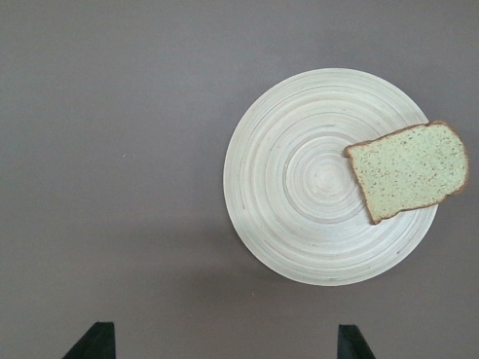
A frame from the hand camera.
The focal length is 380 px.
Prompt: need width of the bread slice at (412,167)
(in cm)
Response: 13.8 cm

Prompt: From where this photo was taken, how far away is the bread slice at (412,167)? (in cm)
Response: 50.0 cm

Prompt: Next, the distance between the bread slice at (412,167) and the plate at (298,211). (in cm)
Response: 16.5 cm

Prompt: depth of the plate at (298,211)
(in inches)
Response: 21.5 in

